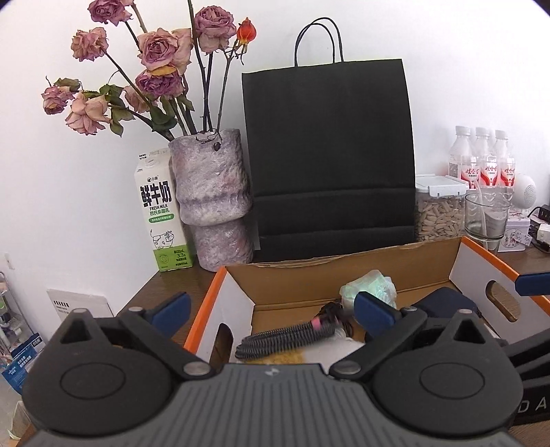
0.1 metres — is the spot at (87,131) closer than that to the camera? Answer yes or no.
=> No
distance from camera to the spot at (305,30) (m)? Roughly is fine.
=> 0.35
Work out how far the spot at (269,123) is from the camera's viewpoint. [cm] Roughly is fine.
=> 36
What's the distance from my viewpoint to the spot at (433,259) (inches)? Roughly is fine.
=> 12
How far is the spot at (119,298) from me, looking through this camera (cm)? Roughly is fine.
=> 68
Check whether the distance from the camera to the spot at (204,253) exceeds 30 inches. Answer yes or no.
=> No
